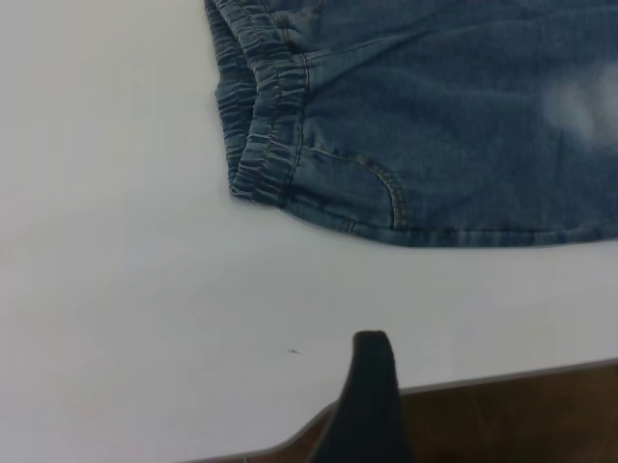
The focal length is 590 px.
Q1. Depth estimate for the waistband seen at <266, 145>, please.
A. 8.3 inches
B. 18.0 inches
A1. B

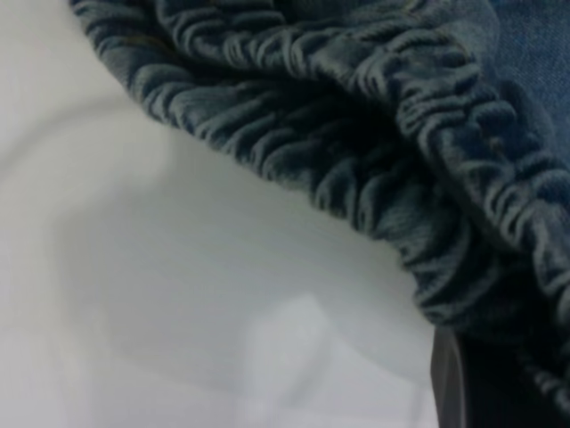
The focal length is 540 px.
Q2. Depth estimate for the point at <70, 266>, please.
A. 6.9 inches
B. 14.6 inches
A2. A

